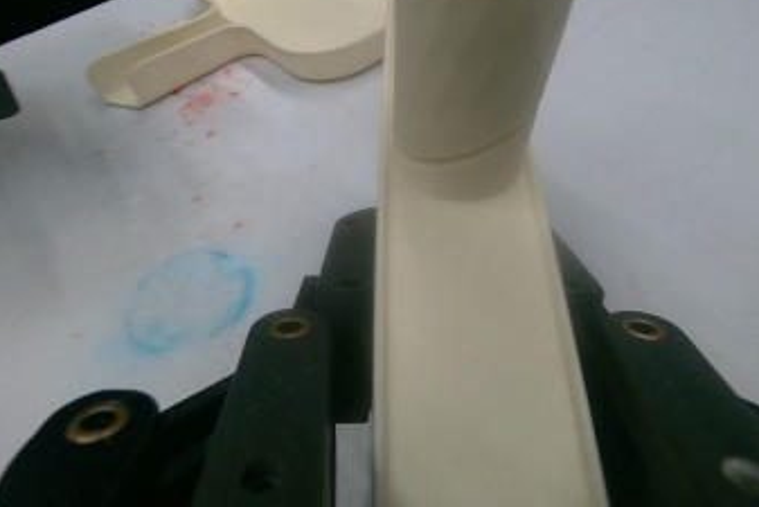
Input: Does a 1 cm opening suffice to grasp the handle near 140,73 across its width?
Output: No.
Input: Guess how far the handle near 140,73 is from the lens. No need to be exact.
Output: Approximately 26 cm.
